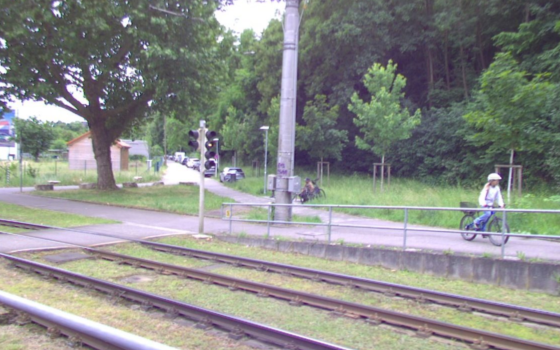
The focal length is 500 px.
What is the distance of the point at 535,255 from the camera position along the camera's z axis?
9.01m

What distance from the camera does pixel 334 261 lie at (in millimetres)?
10999

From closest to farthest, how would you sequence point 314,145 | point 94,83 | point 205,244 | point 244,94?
1. point 205,244
2. point 94,83
3. point 314,145
4. point 244,94

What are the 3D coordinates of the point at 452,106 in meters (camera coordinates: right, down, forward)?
(11.27, -4.33, 32.53)

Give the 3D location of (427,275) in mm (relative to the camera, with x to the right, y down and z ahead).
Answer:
(2887, 1901, 9634)

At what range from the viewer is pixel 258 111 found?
51641 millimetres

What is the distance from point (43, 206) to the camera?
2321 cm

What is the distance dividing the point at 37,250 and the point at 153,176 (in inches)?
1413

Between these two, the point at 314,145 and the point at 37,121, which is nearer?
the point at 314,145

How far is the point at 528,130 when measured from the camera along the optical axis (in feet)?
52.6

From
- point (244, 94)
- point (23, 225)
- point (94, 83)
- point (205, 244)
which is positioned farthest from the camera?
point (244, 94)

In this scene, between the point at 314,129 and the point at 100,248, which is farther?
the point at 314,129

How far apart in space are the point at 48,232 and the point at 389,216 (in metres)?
10.6

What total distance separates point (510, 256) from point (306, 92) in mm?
40245

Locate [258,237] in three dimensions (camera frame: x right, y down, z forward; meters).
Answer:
(-0.57, 1.61, 13.11)

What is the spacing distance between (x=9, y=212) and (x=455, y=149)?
25.7 meters

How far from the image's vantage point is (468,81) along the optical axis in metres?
36.6

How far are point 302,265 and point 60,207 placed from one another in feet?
52.9

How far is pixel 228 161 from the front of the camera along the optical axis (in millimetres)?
69793

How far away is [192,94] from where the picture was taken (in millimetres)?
25361

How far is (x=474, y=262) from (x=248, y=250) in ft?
17.5

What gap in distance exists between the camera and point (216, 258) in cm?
1135

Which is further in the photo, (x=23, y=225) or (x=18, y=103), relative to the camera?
(x=18, y=103)
